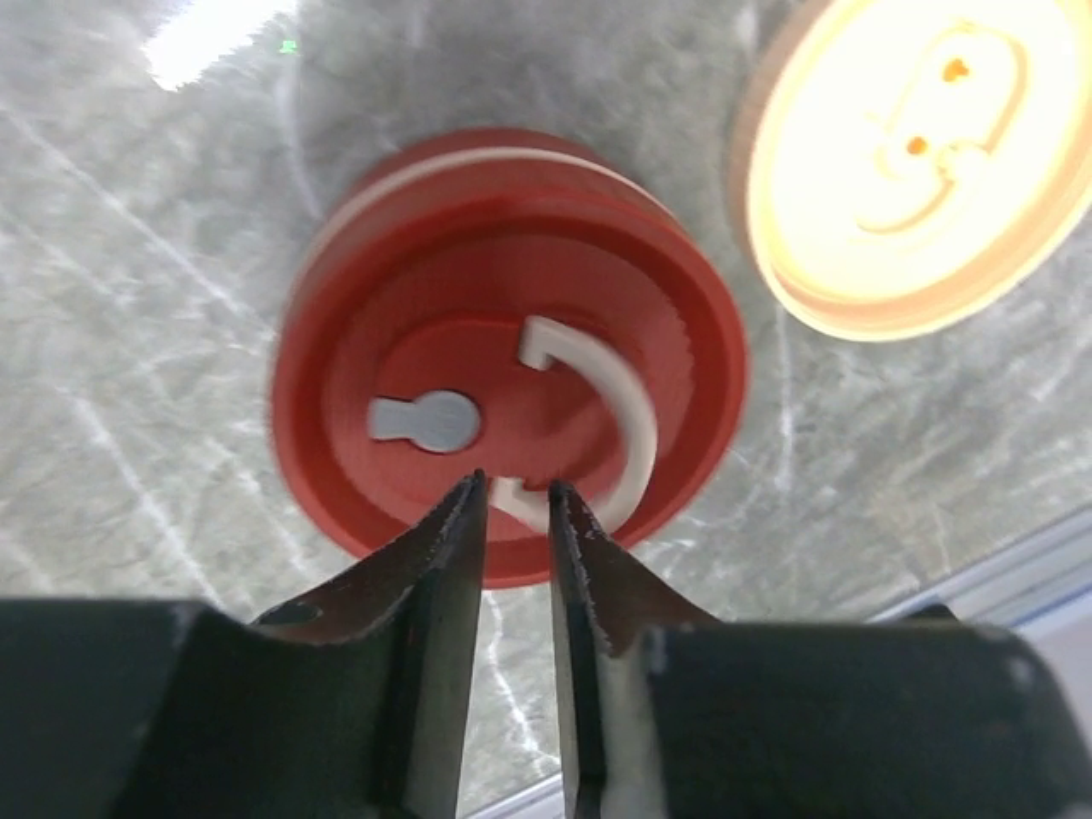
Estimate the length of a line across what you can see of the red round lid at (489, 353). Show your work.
True size ≈ 11.1 cm
Endpoints: (290, 306), (740, 414)
Size in pixels = √((740 − 290)² + (414 − 306)²) = 463 px
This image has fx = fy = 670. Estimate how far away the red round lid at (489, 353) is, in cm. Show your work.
Distance = focal length × true size / size in pixels = 670 × 11.1 / 463 = 16.1 cm
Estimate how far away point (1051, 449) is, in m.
0.299
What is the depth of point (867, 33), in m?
0.177
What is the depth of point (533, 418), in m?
0.162
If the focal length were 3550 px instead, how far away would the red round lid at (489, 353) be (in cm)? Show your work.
Distance = focal length × true size / size in pixels = 3550 × 11.1 / 463 = 85.1 cm
